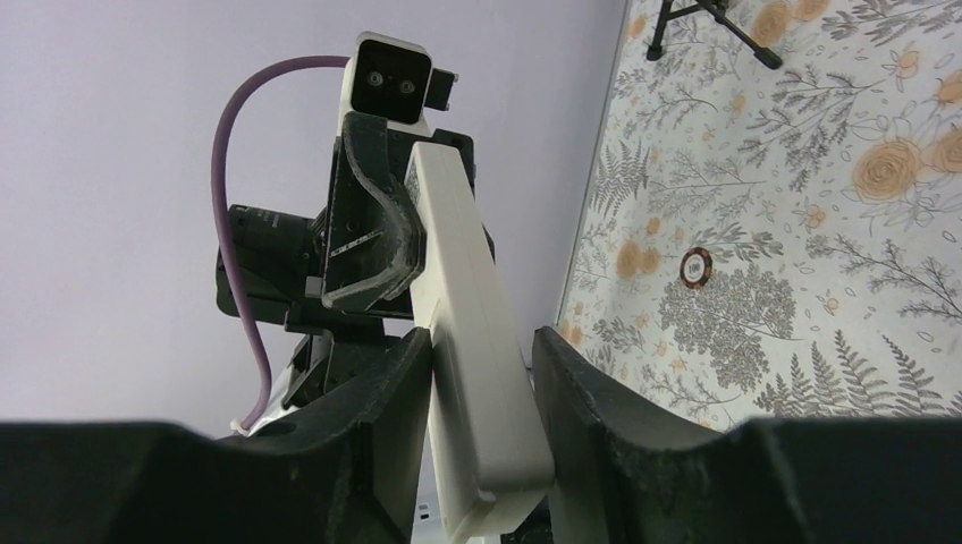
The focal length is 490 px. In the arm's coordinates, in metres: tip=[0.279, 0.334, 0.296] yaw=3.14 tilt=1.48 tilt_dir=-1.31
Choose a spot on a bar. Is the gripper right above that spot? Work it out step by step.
Bar: pixel (471, 340)
Where the gripper would land: right of the image
Offset right in the image: about 0.015 m (measured in the arm's xy plane; from this camera angle, the point appears left of the landing spot)
Offset up in the image: about -0.006 m
Image right, in the arm's axes = (cos(yaw), sin(yaw)) = (cos(3.14), sin(3.14)) = (-1.000, 0.002)
Image up, in the arm's axes = (-sin(yaw), cos(yaw)) = (-0.002, -1.000)
Move = offset right * image right + offset up * image up = 0.015 * (-1.000, 0.002) + (-0.006) * (-0.002, -1.000) = (-0.015, 0.006) m
Target = tip + move = (0.279, 0.334) + (-0.015, 0.006) = (0.264, 0.340) m
Distance to move = sqrt((-0.015)^2 + 0.006^2) = 0.016 m
Lined up (within 0.02 m)? 0.016 < 0.02, so yes
